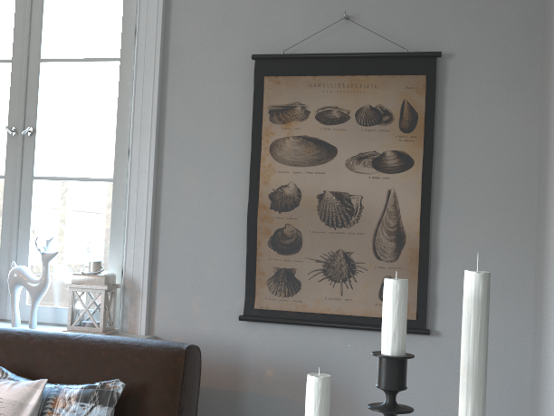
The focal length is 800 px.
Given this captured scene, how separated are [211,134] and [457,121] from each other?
1043 mm

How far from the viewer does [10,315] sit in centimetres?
372

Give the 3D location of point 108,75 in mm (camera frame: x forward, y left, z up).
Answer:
(3685, 781, 611)

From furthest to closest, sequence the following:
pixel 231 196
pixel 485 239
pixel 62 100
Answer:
pixel 62 100
pixel 231 196
pixel 485 239

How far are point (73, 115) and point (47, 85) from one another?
0.20m

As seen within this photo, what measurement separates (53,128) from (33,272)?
682 mm

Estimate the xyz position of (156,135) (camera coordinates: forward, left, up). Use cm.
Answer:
(353, 53, 32)

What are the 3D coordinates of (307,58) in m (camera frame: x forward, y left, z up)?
(3.38, -0.13, 0.63)

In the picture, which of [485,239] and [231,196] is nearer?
[485,239]

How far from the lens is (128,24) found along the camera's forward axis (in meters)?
3.67

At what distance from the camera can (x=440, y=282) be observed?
10.7 ft

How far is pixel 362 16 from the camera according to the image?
133 inches

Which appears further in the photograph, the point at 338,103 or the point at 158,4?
the point at 158,4

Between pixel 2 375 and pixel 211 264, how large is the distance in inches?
39.6

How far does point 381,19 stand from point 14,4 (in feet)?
5.81

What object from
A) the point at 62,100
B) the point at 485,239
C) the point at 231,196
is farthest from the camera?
the point at 62,100

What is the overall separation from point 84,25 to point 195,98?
0.68 meters

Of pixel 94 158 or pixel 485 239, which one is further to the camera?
pixel 94 158

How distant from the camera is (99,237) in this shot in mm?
3653

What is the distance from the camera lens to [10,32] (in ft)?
12.5

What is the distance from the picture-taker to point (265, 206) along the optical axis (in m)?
3.39

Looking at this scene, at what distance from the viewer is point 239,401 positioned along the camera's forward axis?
11.2 feet

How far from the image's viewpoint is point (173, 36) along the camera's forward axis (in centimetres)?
357
